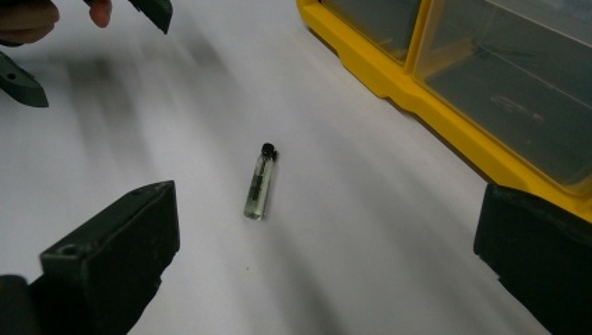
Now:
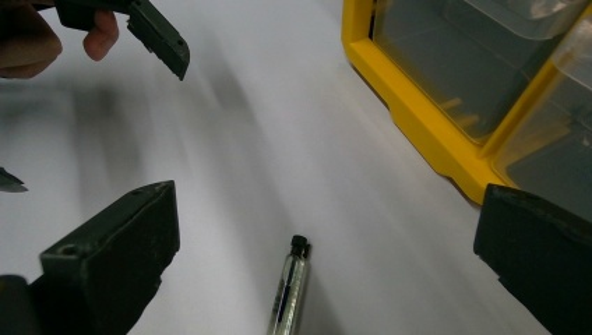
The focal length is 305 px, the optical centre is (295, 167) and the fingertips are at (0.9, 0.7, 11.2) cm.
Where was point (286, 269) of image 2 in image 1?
[258, 167]
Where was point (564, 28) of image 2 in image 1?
out of view
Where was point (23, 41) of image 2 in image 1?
[28, 6]
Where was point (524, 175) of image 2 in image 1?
[442, 85]
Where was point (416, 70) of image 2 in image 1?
[355, 18]
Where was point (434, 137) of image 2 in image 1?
[371, 65]
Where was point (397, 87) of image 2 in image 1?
[341, 33]
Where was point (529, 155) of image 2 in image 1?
[443, 69]
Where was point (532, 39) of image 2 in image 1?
out of view
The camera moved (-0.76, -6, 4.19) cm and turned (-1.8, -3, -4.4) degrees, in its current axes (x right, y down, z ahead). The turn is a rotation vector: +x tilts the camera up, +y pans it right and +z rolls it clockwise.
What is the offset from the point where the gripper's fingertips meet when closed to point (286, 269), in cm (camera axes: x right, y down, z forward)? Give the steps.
In image 1: (258, 167)
Lens distortion: small
Corrected for the turn = (258, 167) rotated by (1.8, 3, 4.4) degrees = (275, 155)
Parallax in y = 155 - 269 = -114 px
Pixels from centre = 155 - 167 = -12 px
Depth = (focal length · move down - pixels from centre · move ahead) / parallax = (305 · (-6) - (-12) · 4.19) / (-114) = (-1830 - (-50.28)) / (-114) = -1779.72 / (-114) = 15.6 cm
Right of the camera = (x - centre x) · depth / focal length = (286 - 295) · 15.6 / 305 = -0.5 cm
Down from the camera = (y - centre y) · depth / focal length = (269 - 167) · 15.6 / 305 = 5.2 cm
Offset = (right, down, depth) - fingertips = (-0.5, 5.2, 15.6) - (0.9, 0.7, 11.2) = (-1.4, 4.5, 4.4) cm
Between the fingers? no
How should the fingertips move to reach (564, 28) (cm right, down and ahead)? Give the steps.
In image 1: out of view, so can't triangulate
Depth by eye ≈ 10.2 cm
Right of the camera = (x - centre x) · depth / focal length = (564 - 295) · 10.2 / 305 = 9.0 cm
Down from the camera = (y - centre y) · depth / focal length = (28 - 167) · 10.2 / 305 = -4.6 cm
Offset = (right, down, depth) - fingertips = (9.0, -4.6, 10.2) - (0.9, 0.7, 11.2) = (8.1, -5.3, -1.0) cm
Between the fingers? no
